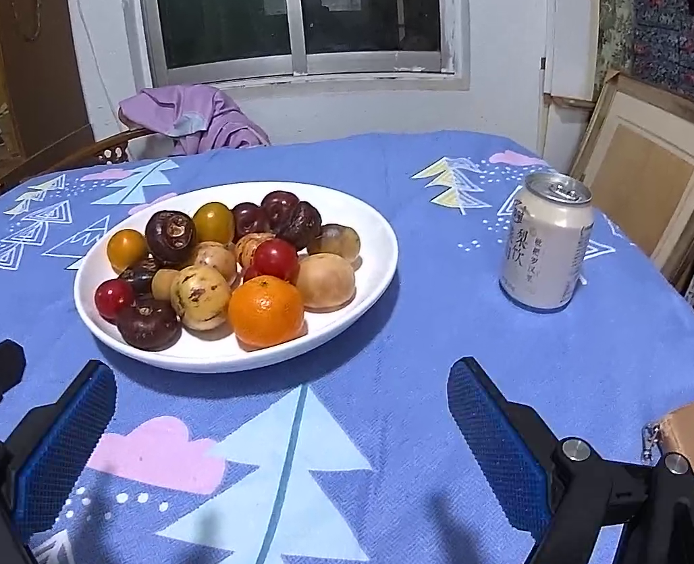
[INFO] the spot at pixel (x=335, y=547) depth (from camera): 0.17 meters.
[INFO] depth at the spot at pixel (x=204, y=108): 1.02 meters.
[INFO] viewer distance to the spot at pixel (x=446, y=75): 1.31 meters.
[INFO] front-most of the spot at pixel (x=315, y=47), the spot at pixel (x=50, y=345): The spot at pixel (x=50, y=345).
[INFO] the spot at pixel (x=510, y=114) depth value: 1.33 meters.
